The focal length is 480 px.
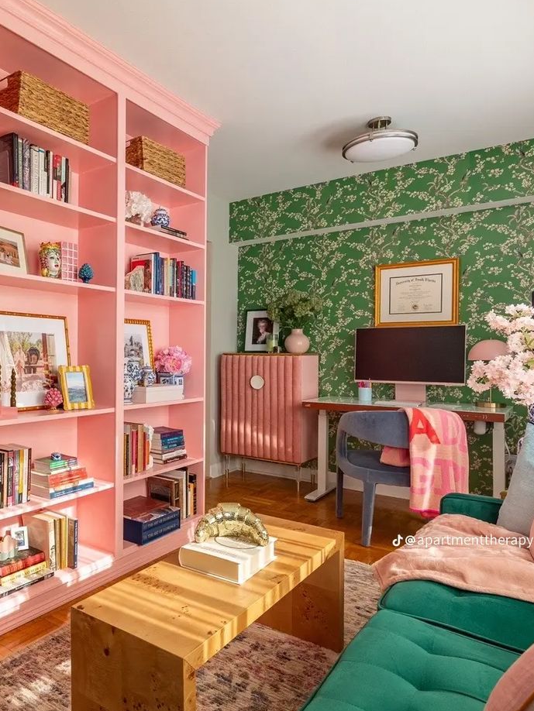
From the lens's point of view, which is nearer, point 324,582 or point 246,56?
point 324,582

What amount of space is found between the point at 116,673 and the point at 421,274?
3.37 m

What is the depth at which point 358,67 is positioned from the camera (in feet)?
8.10

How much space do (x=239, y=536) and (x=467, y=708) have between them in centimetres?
82

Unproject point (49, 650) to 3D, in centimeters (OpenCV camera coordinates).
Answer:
(-83, 112, 180)

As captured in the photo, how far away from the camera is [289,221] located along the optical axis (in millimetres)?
4274

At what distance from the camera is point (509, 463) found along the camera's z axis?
3264mm

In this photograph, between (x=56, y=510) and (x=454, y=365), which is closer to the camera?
(x=56, y=510)

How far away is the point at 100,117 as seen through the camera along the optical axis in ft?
8.16

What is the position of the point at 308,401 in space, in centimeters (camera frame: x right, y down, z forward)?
(32, 36, 375)

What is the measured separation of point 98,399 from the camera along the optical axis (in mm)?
2529

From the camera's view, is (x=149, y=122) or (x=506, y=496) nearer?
(x=506, y=496)

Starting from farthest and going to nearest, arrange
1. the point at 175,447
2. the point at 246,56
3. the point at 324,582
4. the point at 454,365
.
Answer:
the point at 454,365 → the point at 175,447 → the point at 246,56 → the point at 324,582

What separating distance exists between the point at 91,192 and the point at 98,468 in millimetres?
1466

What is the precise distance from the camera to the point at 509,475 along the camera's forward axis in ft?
10.7

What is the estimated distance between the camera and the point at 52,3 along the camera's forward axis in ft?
6.60

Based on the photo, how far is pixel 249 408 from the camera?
4229mm

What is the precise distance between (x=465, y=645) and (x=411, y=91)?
2.69 m

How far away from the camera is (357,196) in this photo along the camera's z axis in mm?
3937

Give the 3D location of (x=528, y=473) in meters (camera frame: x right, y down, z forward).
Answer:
(0.96, 0.44, 1.78)

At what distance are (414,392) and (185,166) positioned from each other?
2.34 m

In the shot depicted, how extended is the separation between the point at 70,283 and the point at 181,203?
111 cm

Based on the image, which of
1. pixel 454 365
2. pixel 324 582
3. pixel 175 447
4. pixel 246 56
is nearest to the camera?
pixel 324 582
